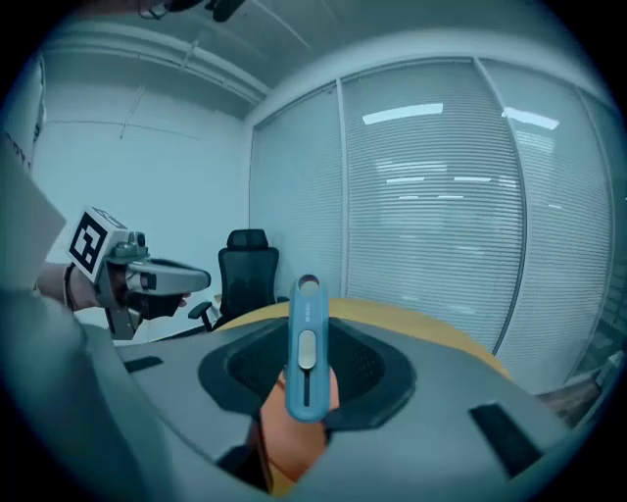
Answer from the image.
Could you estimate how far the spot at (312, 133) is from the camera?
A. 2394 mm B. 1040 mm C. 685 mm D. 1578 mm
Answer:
B
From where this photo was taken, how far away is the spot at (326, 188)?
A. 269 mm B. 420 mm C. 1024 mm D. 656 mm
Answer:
C
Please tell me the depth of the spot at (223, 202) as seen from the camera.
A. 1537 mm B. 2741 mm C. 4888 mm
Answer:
A
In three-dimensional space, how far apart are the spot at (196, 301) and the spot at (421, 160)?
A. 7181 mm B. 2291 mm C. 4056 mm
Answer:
B
